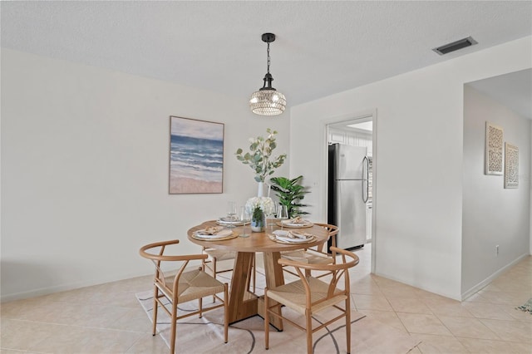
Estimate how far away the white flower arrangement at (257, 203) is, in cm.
232.8
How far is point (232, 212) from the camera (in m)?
2.433
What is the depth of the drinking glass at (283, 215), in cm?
254.1
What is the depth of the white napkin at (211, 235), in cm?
214.7
